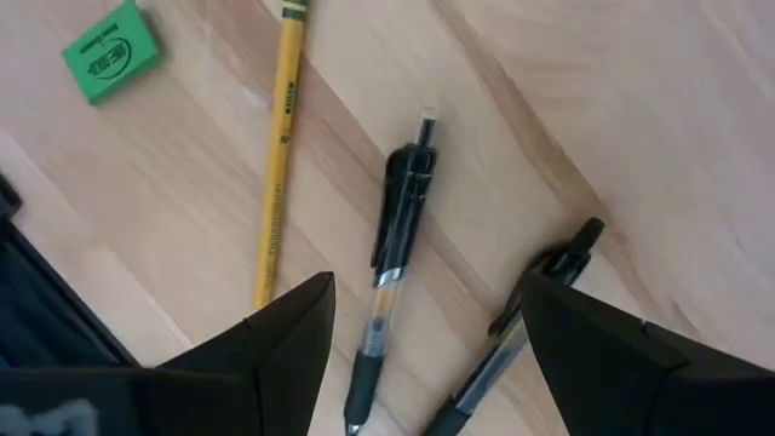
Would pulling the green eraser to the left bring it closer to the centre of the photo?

no

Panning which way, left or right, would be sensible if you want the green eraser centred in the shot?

left

